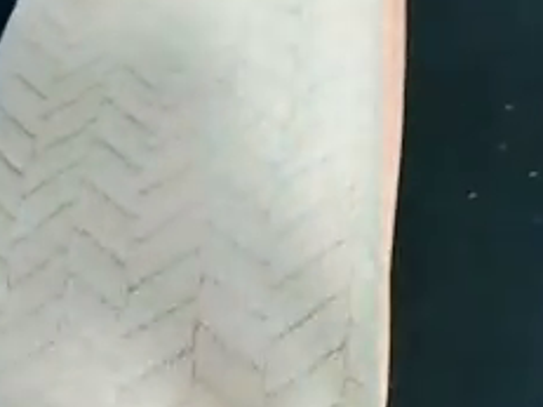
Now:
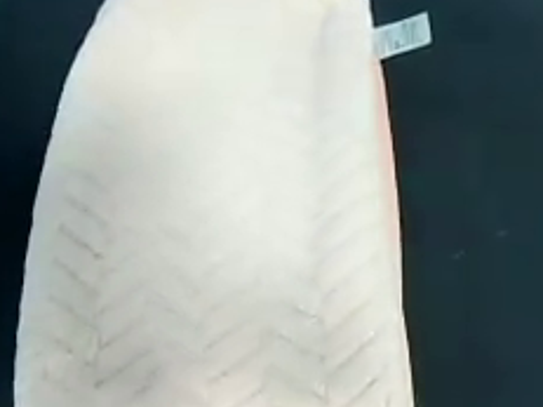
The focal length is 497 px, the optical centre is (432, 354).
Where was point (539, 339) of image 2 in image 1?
out of view
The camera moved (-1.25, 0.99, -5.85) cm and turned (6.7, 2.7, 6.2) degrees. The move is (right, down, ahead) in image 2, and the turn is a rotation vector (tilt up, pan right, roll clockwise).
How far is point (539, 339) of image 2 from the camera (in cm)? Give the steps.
Same point in image 1: out of view, so can't triangulate
Estimated depth: about 28.6 cm
